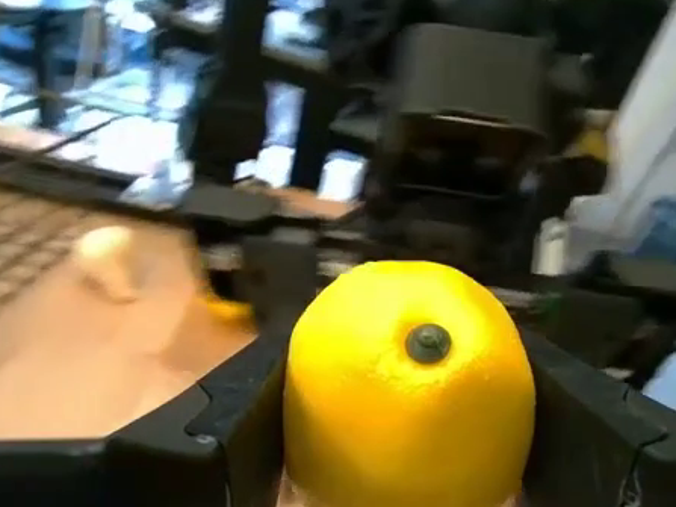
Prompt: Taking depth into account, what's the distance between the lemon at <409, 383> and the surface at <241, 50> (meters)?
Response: 0.443 metres

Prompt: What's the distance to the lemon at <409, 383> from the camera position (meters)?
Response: 0.071 metres

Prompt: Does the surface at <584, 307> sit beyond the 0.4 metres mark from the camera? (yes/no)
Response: no

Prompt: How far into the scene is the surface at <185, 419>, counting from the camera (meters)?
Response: 0.064 metres

